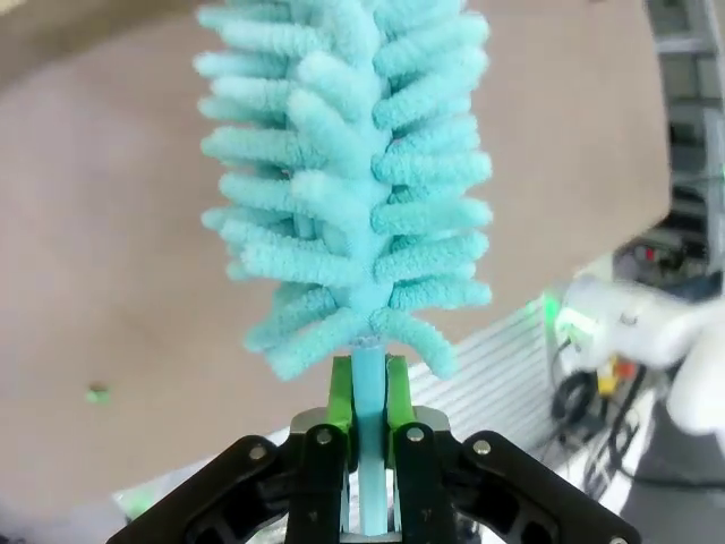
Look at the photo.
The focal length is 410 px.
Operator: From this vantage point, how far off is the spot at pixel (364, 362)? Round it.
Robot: 4 inches.
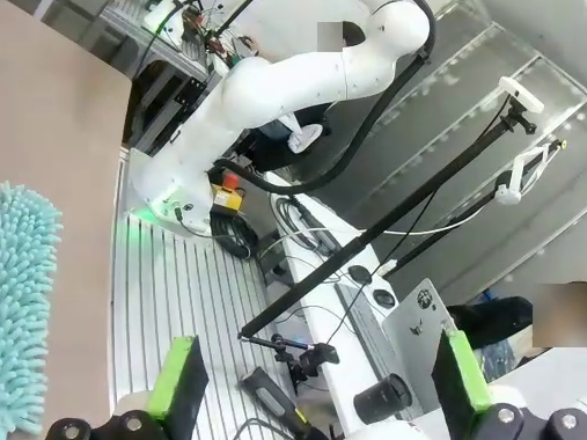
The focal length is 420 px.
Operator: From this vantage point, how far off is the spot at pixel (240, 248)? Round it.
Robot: 42 inches.
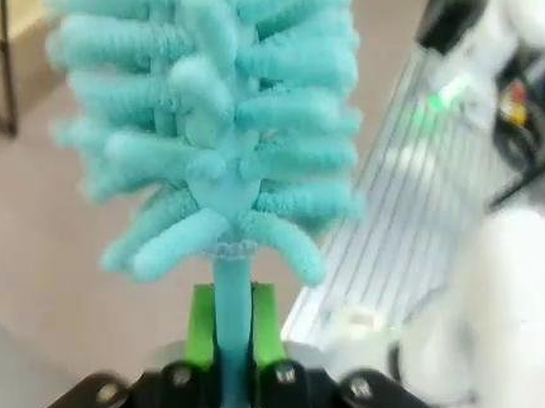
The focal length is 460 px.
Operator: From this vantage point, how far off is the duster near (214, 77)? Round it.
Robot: 3 inches.
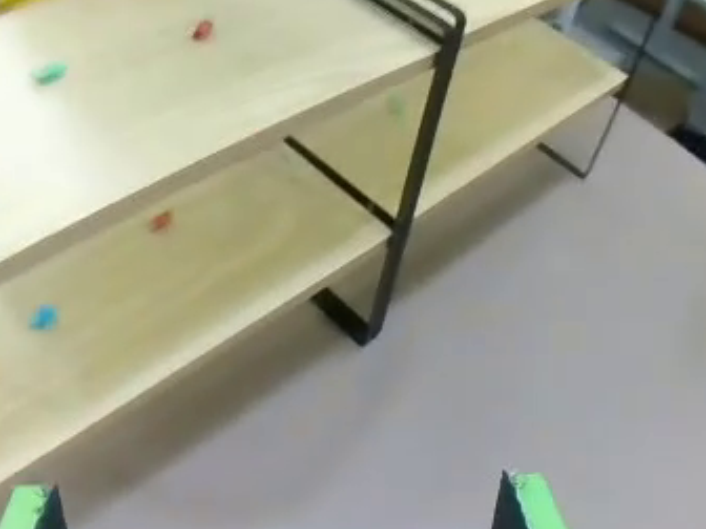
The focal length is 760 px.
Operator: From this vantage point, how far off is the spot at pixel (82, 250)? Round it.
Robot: 22 inches.
